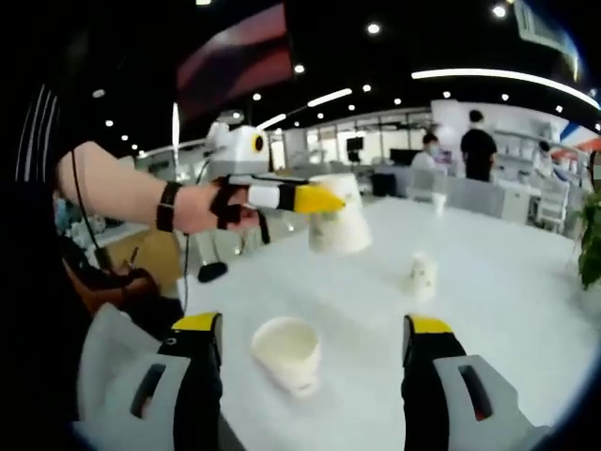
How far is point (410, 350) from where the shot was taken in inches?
2.86

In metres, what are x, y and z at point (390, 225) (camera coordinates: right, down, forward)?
(0.319, -0.010, 0.758)

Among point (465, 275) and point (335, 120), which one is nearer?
point (465, 275)

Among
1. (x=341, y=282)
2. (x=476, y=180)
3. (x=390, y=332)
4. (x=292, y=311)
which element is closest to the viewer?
(x=390, y=332)

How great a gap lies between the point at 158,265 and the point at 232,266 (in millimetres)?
1434

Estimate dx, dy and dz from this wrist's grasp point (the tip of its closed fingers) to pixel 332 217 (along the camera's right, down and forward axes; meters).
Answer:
(0.012, -0.067, 0.085)

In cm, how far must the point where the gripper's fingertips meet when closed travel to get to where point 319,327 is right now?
23.2

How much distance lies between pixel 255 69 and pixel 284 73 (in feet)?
0.356

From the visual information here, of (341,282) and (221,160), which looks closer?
(221,160)

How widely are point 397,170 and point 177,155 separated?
17.851 ft

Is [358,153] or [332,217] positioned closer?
[332,217]

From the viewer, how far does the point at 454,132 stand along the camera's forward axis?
2138mm

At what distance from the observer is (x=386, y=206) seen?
40.70 inches

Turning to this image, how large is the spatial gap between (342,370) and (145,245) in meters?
1.874

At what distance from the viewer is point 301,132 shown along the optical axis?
5.050 meters

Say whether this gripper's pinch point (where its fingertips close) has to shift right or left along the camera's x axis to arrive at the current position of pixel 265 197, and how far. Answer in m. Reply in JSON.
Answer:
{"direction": "left", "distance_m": 0.059}

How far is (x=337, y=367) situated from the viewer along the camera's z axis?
240 mm

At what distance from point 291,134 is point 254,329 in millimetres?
5505

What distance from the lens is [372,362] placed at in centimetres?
23.9

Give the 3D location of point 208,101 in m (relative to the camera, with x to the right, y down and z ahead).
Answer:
(-0.367, -0.456, 0.544)

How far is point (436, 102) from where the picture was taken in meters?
3.296

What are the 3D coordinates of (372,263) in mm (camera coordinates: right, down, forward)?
(164, 93, 508)

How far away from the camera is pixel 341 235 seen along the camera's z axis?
219 millimetres

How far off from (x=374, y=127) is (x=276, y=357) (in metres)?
5.677

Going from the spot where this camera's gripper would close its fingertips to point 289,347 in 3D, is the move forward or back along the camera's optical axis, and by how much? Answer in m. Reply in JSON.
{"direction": "forward", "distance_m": 0.077}

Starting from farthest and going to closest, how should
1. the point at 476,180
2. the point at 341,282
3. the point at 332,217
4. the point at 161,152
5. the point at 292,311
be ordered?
the point at 161,152 → the point at 476,180 → the point at 341,282 → the point at 292,311 → the point at 332,217

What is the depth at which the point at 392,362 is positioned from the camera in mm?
230
